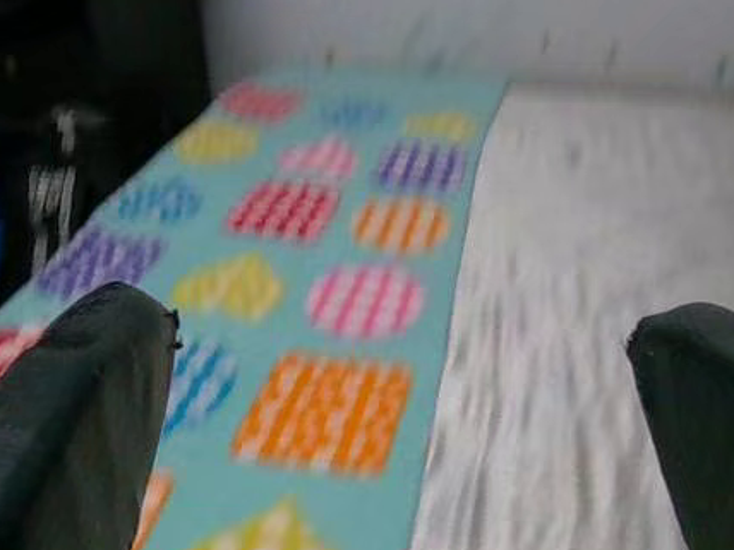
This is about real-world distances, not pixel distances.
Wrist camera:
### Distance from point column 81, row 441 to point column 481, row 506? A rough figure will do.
50 centimetres

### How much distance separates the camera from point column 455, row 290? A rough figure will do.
76 centimetres

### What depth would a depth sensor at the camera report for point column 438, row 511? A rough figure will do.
52 centimetres

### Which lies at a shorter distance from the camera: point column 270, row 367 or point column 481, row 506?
Point column 481, row 506

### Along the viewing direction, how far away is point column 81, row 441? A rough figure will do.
7 centimetres

